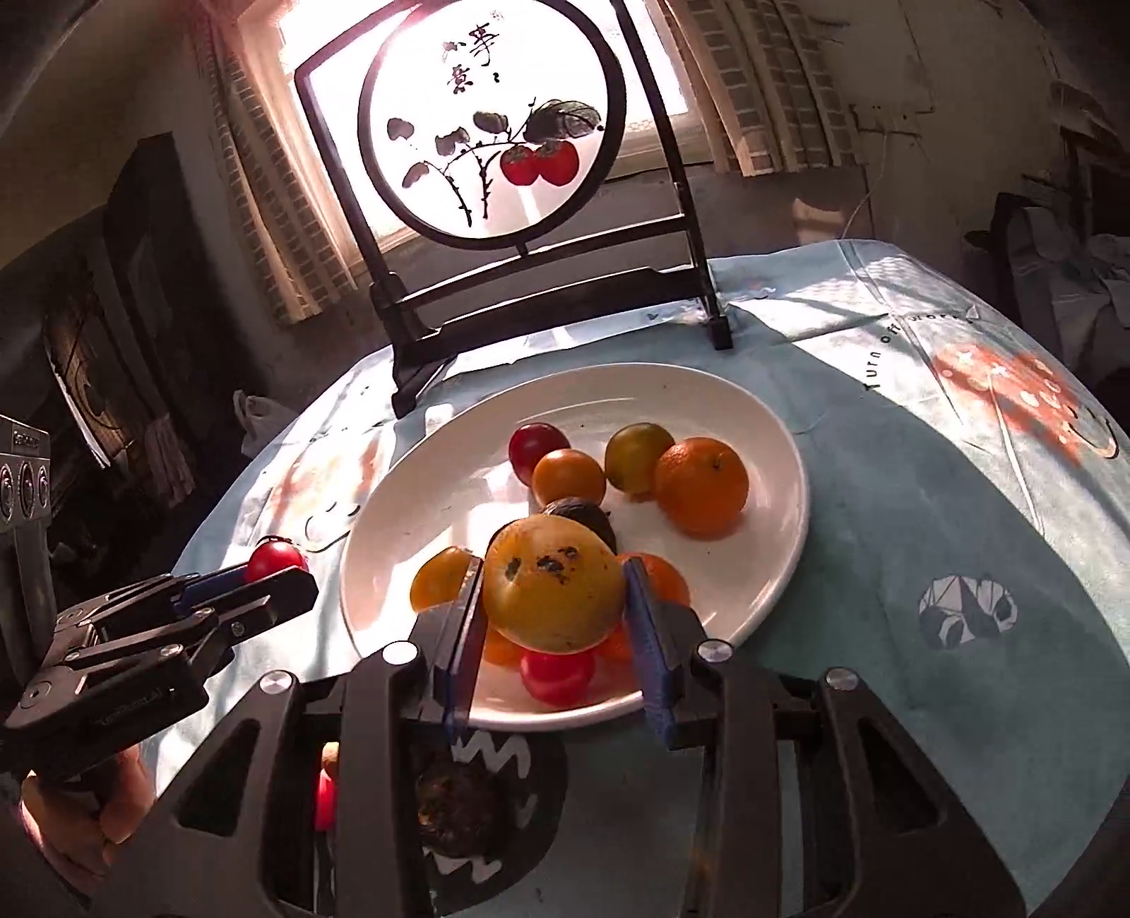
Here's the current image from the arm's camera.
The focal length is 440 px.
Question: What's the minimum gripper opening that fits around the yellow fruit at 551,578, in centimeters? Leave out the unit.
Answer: 3.5

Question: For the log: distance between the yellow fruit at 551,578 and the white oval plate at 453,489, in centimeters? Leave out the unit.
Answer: 21.1

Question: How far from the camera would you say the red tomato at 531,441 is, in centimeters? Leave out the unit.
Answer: 25.6

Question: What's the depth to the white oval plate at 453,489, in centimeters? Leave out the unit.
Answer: 29.7

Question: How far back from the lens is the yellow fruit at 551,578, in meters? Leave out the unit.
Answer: 0.100

